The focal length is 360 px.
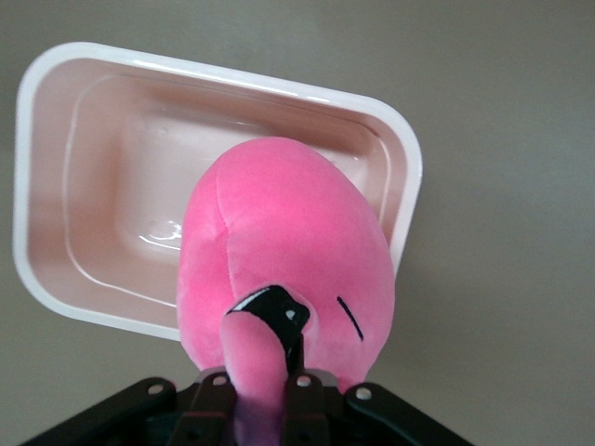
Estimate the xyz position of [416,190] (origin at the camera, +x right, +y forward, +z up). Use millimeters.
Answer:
(94, 292, 27)

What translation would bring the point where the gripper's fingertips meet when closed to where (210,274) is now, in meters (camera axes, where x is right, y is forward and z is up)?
(-0.035, 0.019, 0.034)

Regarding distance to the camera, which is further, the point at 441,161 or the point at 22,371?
the point at 22,371

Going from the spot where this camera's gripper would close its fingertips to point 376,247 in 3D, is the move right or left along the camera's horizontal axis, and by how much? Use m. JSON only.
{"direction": "right", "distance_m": 0.055}

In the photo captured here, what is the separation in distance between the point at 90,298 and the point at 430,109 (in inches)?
16.36

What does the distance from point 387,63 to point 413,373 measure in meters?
0.396

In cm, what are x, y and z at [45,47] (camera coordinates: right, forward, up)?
(-29.3, 41.0, 20.4)

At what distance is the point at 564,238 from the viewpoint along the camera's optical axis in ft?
1.455

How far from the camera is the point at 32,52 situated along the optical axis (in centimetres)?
41.2

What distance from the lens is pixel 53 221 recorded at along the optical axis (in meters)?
0.339

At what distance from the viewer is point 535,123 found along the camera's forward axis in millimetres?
416

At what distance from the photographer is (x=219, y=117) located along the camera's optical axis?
1.385 ft

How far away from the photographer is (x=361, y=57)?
1.332ft

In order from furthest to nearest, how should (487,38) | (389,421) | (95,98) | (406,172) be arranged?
(487,38) → (95,98) → (406,172) → (389,421)

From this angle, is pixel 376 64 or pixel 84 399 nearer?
pixel 376 64

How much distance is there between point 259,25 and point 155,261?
0.309 metres

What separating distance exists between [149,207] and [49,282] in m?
0.146

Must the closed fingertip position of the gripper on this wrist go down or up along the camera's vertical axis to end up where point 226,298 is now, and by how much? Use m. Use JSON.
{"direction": "up", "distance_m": 0.023}

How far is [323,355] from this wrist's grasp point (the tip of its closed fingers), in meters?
0.022

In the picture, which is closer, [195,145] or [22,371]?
[195,145]

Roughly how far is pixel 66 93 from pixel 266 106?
0.174 m

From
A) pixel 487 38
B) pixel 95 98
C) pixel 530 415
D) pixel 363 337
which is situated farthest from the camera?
pixel 530 415

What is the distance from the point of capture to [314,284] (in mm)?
178

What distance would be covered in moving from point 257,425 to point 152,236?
390 millimetres

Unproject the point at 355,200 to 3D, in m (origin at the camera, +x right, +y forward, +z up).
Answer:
(0.033, 0.215, 0.014)

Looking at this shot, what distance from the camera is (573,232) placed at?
0.442m

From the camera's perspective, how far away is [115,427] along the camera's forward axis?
9.5 centimetres
